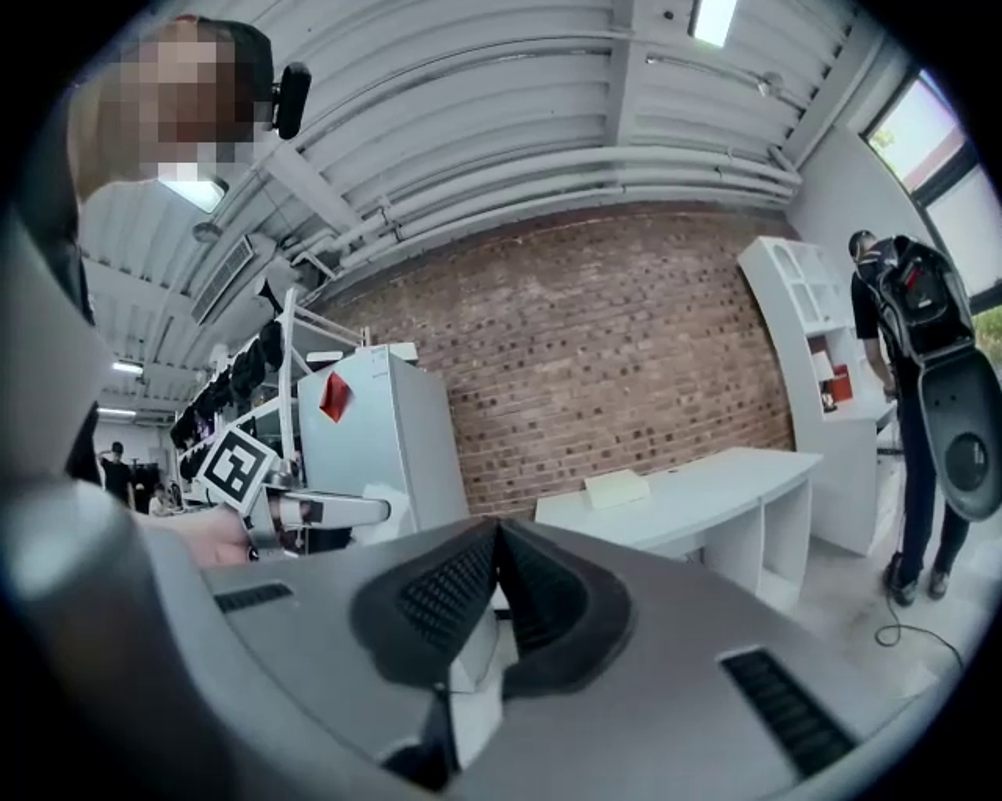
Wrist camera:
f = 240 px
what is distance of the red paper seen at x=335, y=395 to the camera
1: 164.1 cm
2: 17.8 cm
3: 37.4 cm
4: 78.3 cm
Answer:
4: 78.3 cm
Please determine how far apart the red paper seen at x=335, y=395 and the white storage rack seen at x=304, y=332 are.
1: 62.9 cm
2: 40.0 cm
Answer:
1: 62.9 cm
